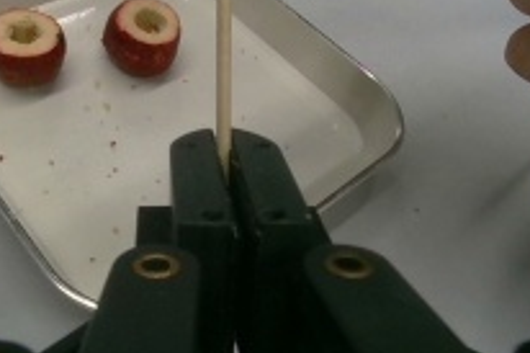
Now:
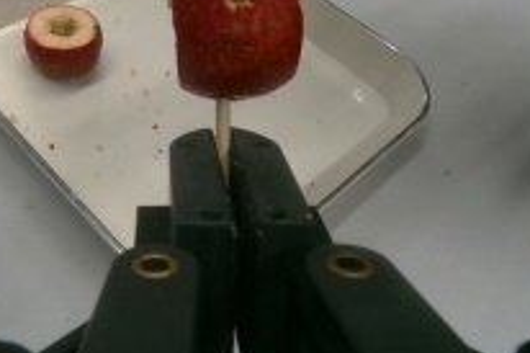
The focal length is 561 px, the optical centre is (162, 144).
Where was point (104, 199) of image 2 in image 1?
[49, 218]
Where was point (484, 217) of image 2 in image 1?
[451, 259]
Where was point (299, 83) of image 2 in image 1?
[272, 105]
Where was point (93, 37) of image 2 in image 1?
[55, 45]
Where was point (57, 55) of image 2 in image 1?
[14, 62]
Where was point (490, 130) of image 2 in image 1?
[464, 166]
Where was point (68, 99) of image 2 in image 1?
[24, 108]
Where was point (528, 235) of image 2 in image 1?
[495, 281]
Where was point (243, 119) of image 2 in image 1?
hidden
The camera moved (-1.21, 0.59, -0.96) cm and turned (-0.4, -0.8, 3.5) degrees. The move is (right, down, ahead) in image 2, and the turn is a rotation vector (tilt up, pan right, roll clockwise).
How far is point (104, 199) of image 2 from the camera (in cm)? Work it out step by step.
In image 1: (49, 218)
Lens distortion: small
Corrected for the turn = (49, 218) rotated by (0.4, 0.8, -3.5) degrees = (62, 220)
Disparity in x = 62 - 104 = -42 px
Pixels from centre = 62 - 162 = -100 px
Depth = (focal length * move right - pixels from centre * move ahead) / disparity = (561 * (-1.21) - (-100) * (-0.96)) / (-42) = (-678.81 - 96) / (-42) = -774.81 / (-42) = 18.4 cm
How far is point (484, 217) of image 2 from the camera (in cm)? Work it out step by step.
In image 1: (451, 259)
Lens distortion: small
Corrected for the turn = (451, 259) rotated by (0.4, 0.8, -3.5) degrees = (467, 238)
Disparity in y = 238 - 217 = 21 px
Pixels from centre = 238 - 144 = 94 px
Depth = (focal length * move down - pixels from centre * move ahead) / disparity = (561 * 0.59 - 94 * (-0.96)) / 21 = (330.99 - (-90.24)) / 21 = 421.23 / 21 = 20.1 cm
